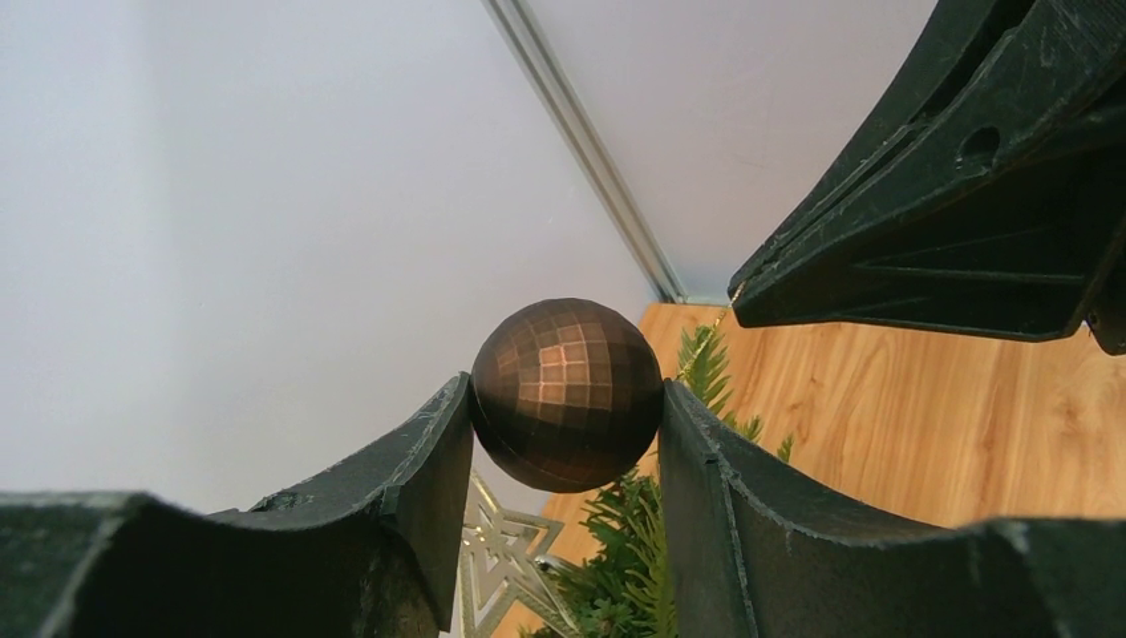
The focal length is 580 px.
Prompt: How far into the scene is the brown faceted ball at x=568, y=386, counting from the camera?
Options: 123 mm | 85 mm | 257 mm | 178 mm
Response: 123 mm

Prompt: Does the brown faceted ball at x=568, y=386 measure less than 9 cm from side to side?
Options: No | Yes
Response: Yes

